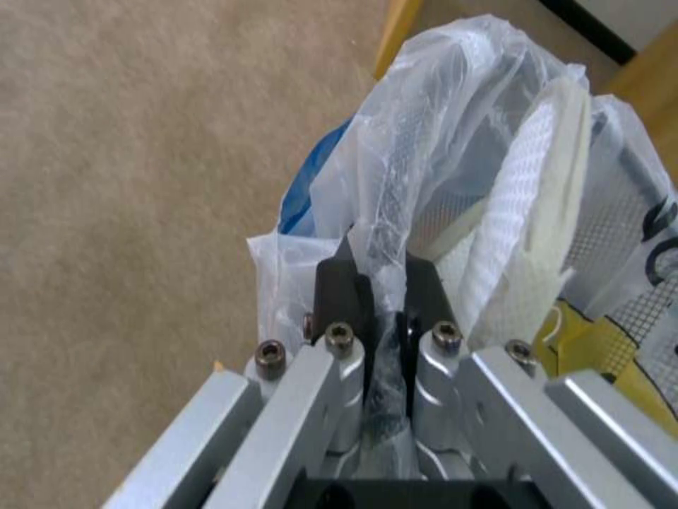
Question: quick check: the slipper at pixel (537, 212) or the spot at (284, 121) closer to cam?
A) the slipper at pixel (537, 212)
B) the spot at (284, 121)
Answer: A

